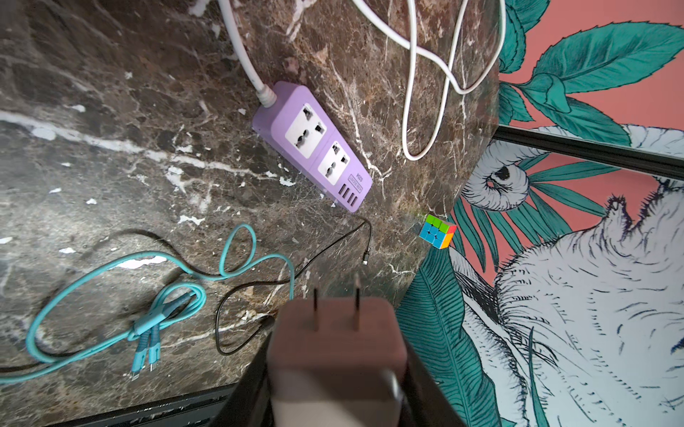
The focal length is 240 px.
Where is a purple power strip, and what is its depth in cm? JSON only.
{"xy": [295, 126], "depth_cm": 20.1}
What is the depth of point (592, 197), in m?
0.60
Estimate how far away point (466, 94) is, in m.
0.48
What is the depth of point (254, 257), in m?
0.26
